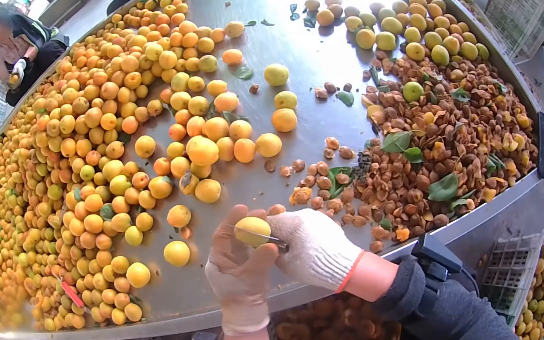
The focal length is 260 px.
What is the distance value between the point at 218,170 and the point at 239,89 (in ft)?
0.60

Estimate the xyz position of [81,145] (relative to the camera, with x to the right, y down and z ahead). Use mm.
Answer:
(-477, -76, 524)

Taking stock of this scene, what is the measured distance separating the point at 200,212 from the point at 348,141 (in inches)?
12.20

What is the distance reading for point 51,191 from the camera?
1.680ft

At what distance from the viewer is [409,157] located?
1.314ft

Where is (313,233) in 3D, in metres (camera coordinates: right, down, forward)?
(0.044, 0.066, 0.264)

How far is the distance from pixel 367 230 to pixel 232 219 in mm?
246

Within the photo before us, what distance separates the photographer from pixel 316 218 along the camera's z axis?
28.7 cm

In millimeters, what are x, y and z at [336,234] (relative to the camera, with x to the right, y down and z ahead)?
(74, 72, 281)

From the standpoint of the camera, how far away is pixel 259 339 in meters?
0.27

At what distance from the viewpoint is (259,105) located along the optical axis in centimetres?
52.6

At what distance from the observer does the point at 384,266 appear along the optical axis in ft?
0.84

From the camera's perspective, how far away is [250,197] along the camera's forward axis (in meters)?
0.46

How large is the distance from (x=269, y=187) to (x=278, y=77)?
0.700ft

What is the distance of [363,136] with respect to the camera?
459mm

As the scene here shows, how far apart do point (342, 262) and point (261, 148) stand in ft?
0.82

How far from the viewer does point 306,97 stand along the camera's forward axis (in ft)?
1.64
